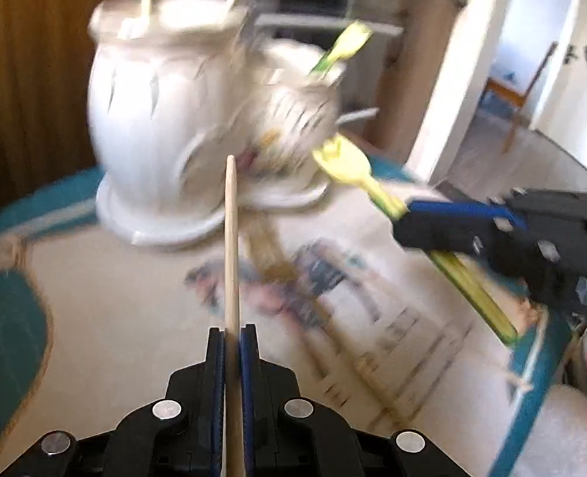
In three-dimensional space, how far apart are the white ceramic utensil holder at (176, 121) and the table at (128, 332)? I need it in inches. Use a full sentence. The table at (128, 332) lies at a distance from the white ceramic utensil holder at (176, 121) of about 4.7 inches.
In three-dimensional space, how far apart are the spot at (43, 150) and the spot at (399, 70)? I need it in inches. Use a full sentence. The spot at (399, 70) lies at a distance from the spot at (43, 150) of about 33.7 inches.
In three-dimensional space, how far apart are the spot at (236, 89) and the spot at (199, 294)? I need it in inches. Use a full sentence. The spot at (199, 294) lies at a distance from the spot at (236, 89) of about 4.9 inches.
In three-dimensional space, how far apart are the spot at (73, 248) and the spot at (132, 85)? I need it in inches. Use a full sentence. The spot at (132, 85) lies at a distance from the spot at (73, 248) of about 5.0 inches.
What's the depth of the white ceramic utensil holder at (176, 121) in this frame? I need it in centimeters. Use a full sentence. The depth of the white ceramic utensil holder at (176, 121) is 16.4 centimeters.
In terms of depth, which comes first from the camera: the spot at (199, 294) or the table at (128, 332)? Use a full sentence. Of the two, the spot at (199, 294) and the table at (128, 332), the one nearest the camera is the table at (128, 332).
